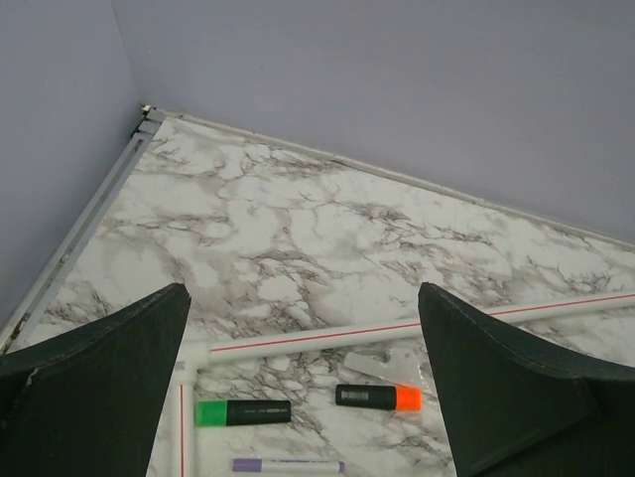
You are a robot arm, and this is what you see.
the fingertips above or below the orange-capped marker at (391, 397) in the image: Above.
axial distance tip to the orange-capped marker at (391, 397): 8 centimeters.
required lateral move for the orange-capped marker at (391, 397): Right.
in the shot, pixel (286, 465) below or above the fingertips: Below.
